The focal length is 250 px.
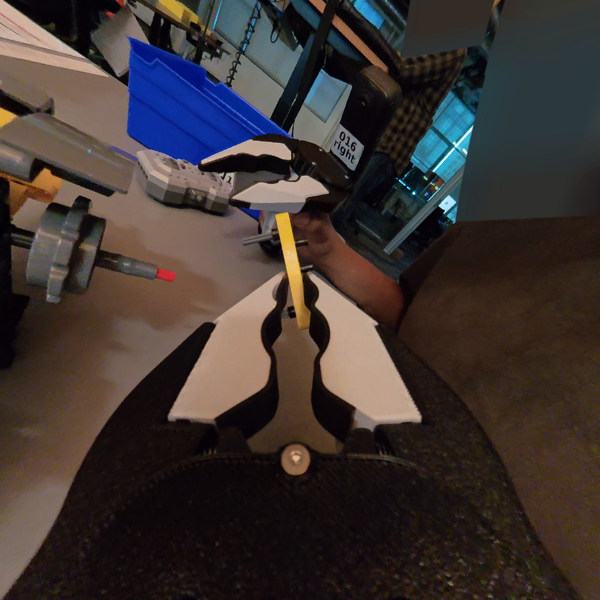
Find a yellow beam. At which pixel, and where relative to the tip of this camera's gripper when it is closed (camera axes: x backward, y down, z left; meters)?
(290, 247), offset (0.004, -0.017, 0.006)

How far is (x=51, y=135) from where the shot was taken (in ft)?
0.213

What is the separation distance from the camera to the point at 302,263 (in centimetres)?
39.2

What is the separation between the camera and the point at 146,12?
123.23 inches

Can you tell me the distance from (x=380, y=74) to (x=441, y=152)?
566.2 cm

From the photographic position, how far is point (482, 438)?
0.201 ft

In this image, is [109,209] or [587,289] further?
[109,209]

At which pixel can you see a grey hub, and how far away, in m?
(65,250), 0.077 m

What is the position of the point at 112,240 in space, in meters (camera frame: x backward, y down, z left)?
(-0.212, -0.050, 0.159)

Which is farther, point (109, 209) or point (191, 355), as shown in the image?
point (109, 209)

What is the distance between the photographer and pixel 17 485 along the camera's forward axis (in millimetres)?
103

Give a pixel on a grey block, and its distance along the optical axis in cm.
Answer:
(185, 183), 28.0 cm

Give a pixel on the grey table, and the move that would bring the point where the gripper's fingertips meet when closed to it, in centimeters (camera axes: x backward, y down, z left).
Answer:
(136, 324), offset (-2.3, 3.2, 11.4)

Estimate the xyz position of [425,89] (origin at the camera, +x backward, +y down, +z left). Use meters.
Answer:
(-1.302, -1.088, -0.649)

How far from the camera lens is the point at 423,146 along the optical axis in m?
4.715

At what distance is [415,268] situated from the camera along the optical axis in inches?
15.25

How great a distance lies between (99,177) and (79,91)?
0.461 meters

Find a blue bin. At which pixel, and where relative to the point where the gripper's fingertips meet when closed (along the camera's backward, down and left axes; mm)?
[182,107], offset (-162, -226, 147)

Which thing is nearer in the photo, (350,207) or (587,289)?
(587,289)

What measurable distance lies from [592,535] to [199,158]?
486mm

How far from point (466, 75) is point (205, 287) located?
17.735ft

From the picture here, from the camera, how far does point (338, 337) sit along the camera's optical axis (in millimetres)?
89
